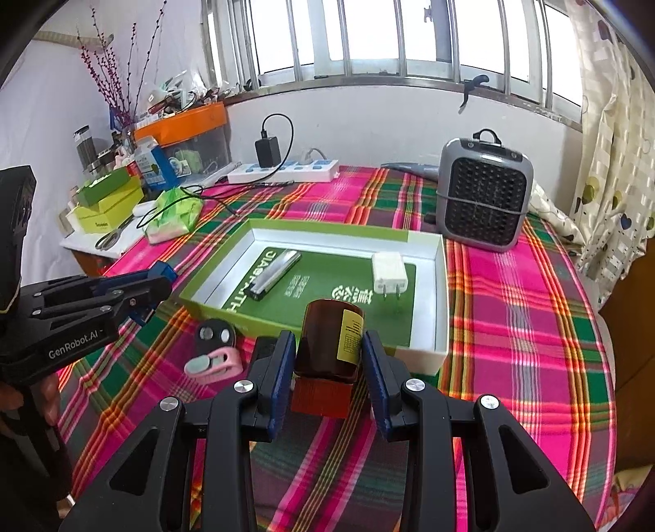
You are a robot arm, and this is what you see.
<question>Is it the point at (443,307) or the point at (178,134) that's closer to the camera?</question>
<answer>the point at (443,307)</answer>
<question>Looking at this photo, what's the depth of the point at (447,78)? Round it.</question>
<answer>44 centimetres</answer>
<question>depth of the point at (364,465)
Round it.</question>
<answer>13 centimetres</answer>
<question>Estimate depth: the point at (361,76). Round it.</question>
<answer>48 centimetres</answer>
<question>Tell me the distance from the viewpoint to the point at (515,351). Round it.</question>
<answer>17 centimetres</answer>
<question>distance camera the point at (331,472)
Round it.</question>
<answer>13 centimetres</answer>
<question>So how far is the point at (443,307) from the point at (515,351)? Round it.</question>
<answer>9 centimetres</answer>
<question>Compute the norm of the vector from the point at (178,134) to the point at (447,78). Round it.</question>
<answer>72 centimetres</answer>
